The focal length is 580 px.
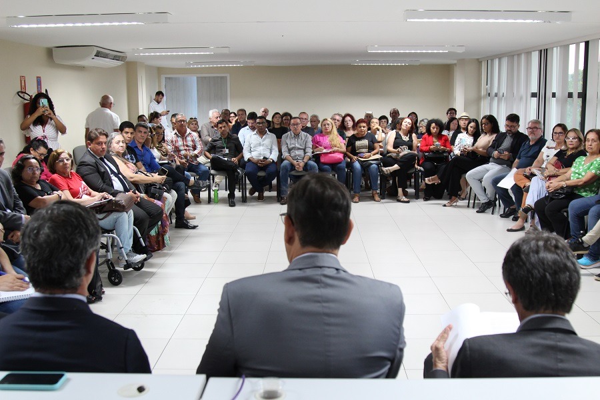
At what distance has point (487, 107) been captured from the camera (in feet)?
42.1

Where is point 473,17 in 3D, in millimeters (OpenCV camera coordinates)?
(1846, -1938, 6148)

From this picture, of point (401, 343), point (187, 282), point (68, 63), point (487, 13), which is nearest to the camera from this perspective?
point (401, 343)

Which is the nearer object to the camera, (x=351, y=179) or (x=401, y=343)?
(x=401, y=343)

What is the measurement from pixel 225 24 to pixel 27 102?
3.44 meters

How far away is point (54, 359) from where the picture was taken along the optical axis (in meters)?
1.54

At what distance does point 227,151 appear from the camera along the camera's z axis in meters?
9.48

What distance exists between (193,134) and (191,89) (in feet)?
22.7

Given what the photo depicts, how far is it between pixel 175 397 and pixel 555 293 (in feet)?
3.58

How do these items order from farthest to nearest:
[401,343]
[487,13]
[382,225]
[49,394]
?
[382,225] > [487,13] > [401,343] > [49,394]

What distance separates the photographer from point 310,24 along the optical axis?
22.7 ft

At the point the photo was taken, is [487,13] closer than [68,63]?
Yes

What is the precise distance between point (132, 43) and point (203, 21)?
9.63ft

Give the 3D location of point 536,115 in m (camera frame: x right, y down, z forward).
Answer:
(4.17, -1.50, 10.22)

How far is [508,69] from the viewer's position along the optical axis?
454 inches

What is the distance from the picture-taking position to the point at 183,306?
4.37 m

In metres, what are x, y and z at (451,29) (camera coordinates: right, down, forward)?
(1.96, -2.21, 7.52)

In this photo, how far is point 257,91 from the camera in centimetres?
1510

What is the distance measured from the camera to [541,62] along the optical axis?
10.1 m

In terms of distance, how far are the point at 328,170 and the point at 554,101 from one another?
397 cm

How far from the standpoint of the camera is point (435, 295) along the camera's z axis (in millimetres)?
4562

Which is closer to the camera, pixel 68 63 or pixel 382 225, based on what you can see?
pixel 382 225

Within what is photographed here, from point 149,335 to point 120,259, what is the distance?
139 centimetres
